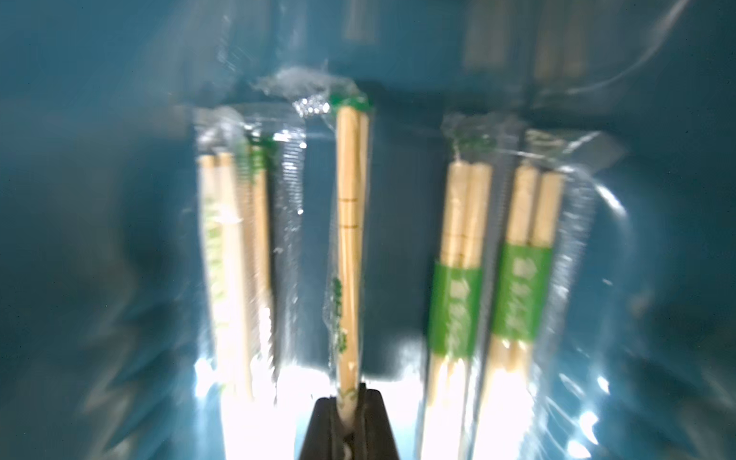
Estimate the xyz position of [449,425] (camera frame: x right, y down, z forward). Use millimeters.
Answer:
(26, 59, 106)

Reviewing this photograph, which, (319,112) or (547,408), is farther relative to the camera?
(547,408)

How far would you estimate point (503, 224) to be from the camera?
0.317 feet

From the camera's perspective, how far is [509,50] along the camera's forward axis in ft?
0.275

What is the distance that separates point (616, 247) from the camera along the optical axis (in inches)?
3.95

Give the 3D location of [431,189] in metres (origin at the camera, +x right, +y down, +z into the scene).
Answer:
(0.018, -0.011, 0.093)

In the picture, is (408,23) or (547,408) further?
(547,408)

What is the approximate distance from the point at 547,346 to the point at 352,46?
0.336ft

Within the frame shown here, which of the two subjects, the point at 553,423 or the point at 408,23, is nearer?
the point at 408,23

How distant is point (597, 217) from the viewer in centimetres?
9.9

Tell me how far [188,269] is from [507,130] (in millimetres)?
99

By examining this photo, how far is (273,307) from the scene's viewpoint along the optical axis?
97mm

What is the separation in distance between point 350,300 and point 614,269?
0.080 meters

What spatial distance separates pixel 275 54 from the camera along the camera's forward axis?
7.9 cm

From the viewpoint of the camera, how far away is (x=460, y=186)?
92 mm

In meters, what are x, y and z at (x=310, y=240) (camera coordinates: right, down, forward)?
(-0.017, 0.003, 0.093)

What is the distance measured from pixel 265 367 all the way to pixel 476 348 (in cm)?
6.7

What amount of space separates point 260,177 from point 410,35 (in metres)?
0.051

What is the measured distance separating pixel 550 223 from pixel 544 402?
0.061m

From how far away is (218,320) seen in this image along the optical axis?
0.094 m

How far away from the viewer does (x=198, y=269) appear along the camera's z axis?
0.094m
